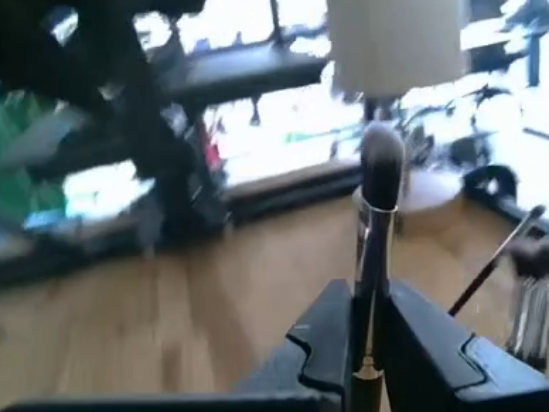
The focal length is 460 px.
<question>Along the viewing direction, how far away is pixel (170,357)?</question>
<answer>42.6 cm.</answer>
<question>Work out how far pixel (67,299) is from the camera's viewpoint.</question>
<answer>56.2 cm.</answer>
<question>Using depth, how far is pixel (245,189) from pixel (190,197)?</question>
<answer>10.6 cm.</answer>
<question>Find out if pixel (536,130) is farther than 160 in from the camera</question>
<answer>No.</answer>
